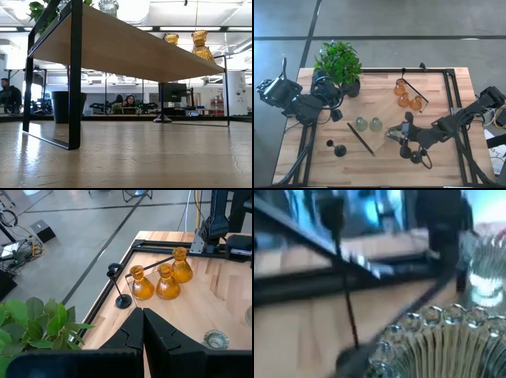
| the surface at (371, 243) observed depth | 754 mm |
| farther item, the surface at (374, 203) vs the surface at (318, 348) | the surface at (374, 203) |
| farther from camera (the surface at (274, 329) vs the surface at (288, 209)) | the surface at (288, 209) |
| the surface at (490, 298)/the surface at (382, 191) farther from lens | the surface at (382, 191) |
